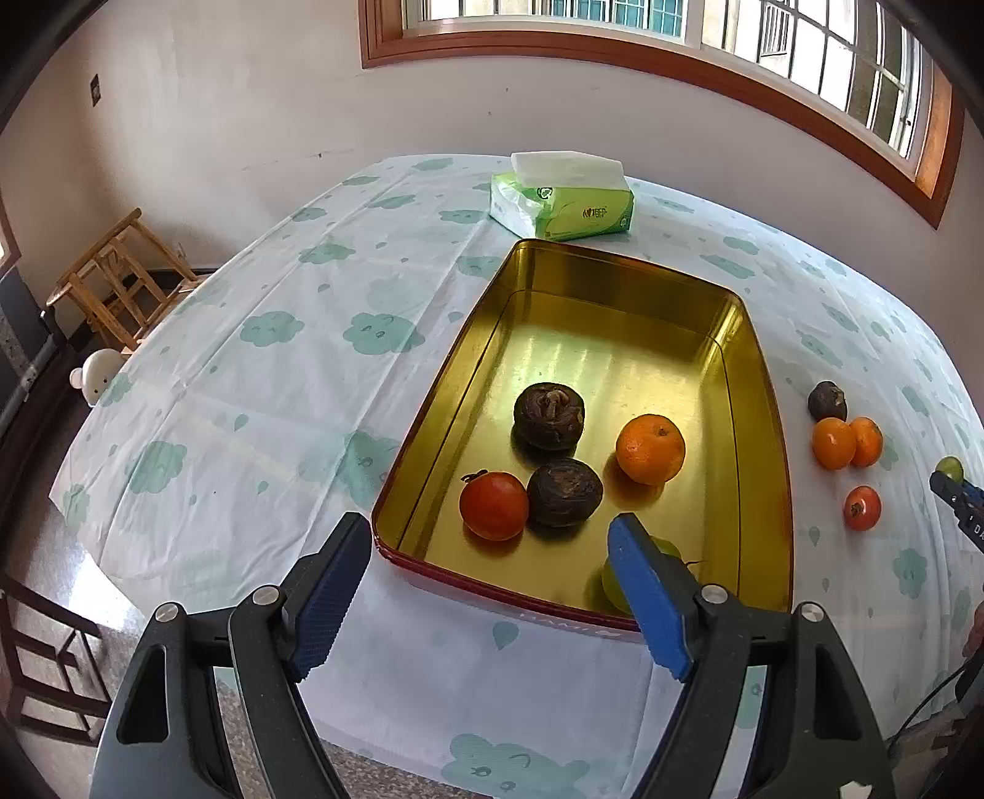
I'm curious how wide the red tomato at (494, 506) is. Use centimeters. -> 3.1 cm
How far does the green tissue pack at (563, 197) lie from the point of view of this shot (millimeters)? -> 318 mm
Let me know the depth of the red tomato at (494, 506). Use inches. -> 6.4 in
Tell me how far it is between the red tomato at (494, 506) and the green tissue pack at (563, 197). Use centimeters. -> 30.4 cm
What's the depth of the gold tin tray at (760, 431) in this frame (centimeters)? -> 17.6 cm
